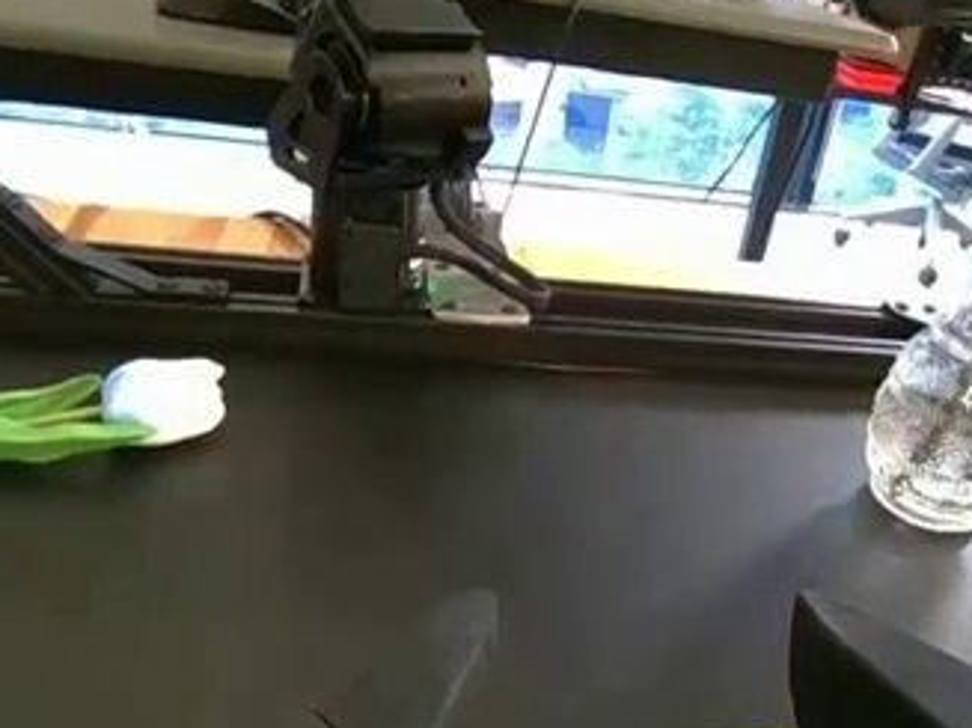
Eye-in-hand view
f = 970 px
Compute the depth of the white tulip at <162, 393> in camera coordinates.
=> 38.0 centimeters.
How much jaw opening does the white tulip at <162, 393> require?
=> 4.5 centimeters.
